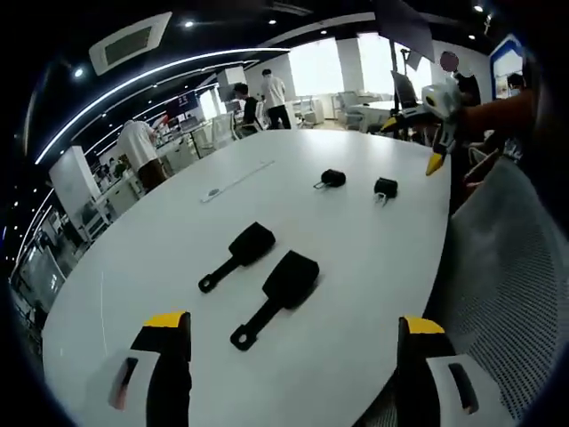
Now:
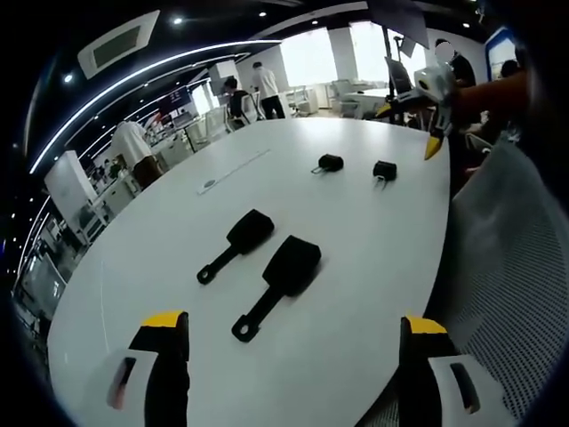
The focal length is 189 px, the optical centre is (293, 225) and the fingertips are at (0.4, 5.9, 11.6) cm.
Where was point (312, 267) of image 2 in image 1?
[310, 282]
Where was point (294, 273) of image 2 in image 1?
[293, 287]
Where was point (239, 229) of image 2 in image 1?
[241, 241]
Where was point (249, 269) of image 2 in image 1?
[249, 280]
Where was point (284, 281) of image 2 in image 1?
[282, 294]
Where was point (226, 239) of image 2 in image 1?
[228, 250]
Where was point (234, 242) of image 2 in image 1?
[235, 253]
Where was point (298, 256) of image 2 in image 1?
[297, 271]
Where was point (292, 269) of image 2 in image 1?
[291, 283]
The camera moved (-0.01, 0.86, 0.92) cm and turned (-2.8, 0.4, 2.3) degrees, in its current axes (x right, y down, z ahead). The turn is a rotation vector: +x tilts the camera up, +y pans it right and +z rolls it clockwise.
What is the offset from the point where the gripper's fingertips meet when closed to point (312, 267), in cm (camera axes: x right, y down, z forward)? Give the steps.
Match in image 1: (310, 282)
Lens distortion: small
Corrected for the turn = (310, 282) rotated by (2.8, -0.4, -2.3) degrees = (311, 271)
Parallax in y = 271 - 267 = 4 px, too small to triangulate
Depth ≈ 24.4 cm
Right of the camera = (x - centre x) × depth / focal length = (312 - 293) × 24.4 / 189 = 2.5 cm
Down from the camera = (y - centre y) × depth / focal length = (267 - 225) × 24.4 / 189 = 5.4 cm
Offset = (right, down, depth) - fingertips = (2.5, 5.4, 24.4) - (0.4, 5.9, 11.6) = (2.1, -0.5, 12.8) cm
Between the fingers? no
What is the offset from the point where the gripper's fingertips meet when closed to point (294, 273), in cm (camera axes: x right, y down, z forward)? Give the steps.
Match in image 1: (293, 287)
Lens distortion: small
Corrected for the turn = (293, 287) rotated by (2.8, -0.4, -2.3) degrees = (294, 277)
Parallax in y = 277 - 273 = 4 px, too small to triangulate
Depth ≈ 22.9 cm
Right of the camera = (x - centre x) × depth / focal length = (294 - 293) × 22.9 / 189 = 0.1 cm
Down from the camera = (y - centre y) × depth / focal length = (273 - 225) × 22.9 / 189 = 5.8 cm
Offset = (right, down, depth) - fingertips = (0.1, 5.8, 22.9) - (0.4, 5.9, 11.6) = (-0.3, -0.1, 11.3) cm
Between the fingers? no
